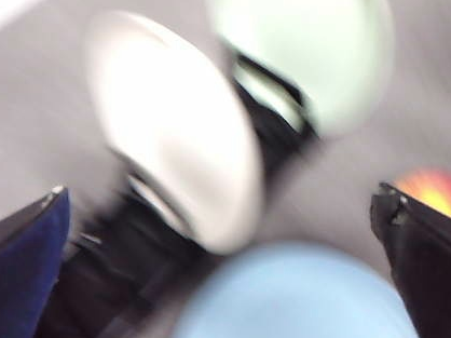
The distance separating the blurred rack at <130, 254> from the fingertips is 3.2 cm.
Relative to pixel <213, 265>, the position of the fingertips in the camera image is higher.
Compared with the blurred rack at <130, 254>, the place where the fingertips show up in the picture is higher.
